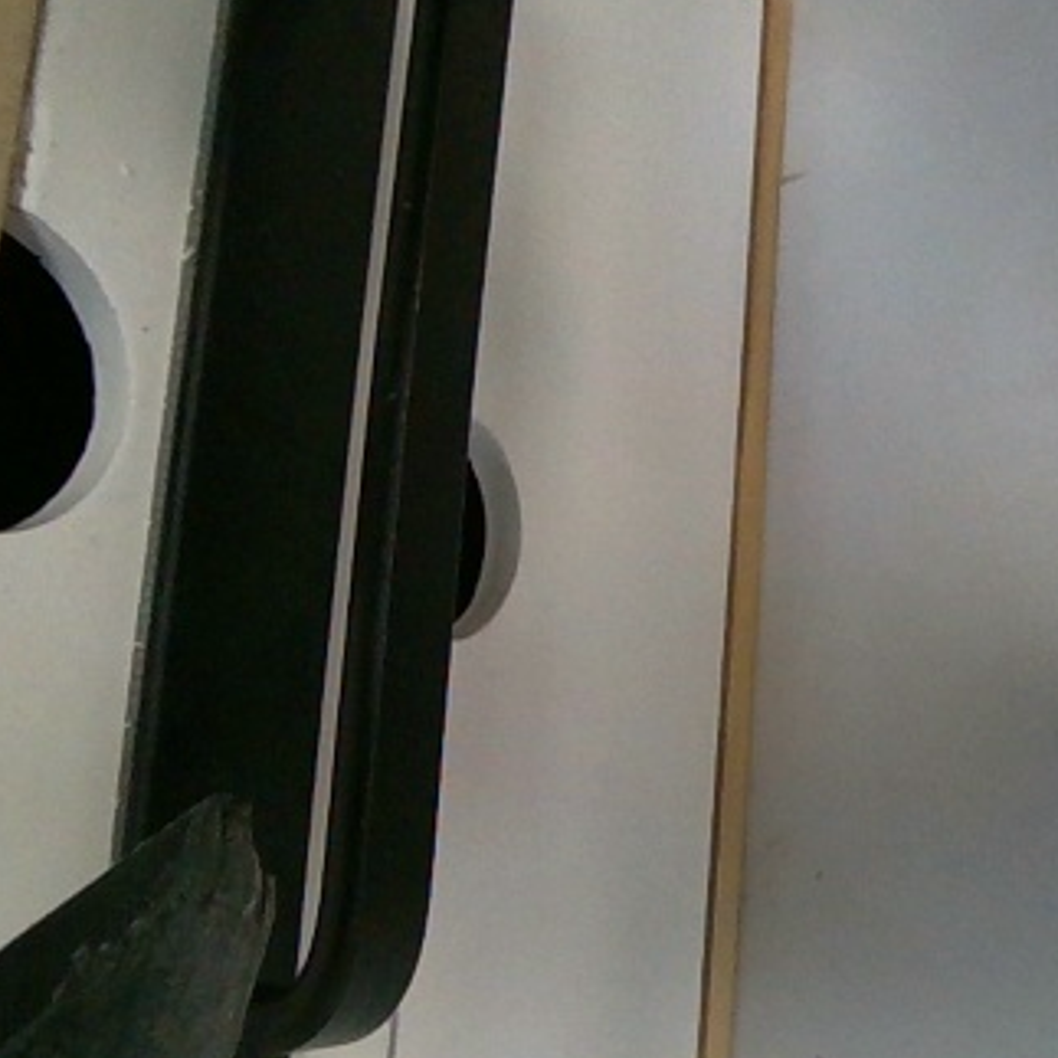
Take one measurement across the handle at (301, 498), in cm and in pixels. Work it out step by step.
True size ≈ 3.8 cm
Edges: (167, 486), (460, 513)
Size in the image = √((460 - 167)² + (513 - 486)²) = 294 px
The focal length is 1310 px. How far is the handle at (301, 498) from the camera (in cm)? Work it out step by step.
Distance from the camera = focal length · true size / size in the image = 1310 · 3.8 / 294 = 16.9 cm
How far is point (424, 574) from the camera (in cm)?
16.0
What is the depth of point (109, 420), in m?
0.164
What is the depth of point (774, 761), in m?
0.307
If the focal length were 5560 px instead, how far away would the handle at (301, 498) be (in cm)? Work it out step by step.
Distance from the camera = focal length · true size / size in the image = 5560 · 3.8 / 294 = 71.9 cm
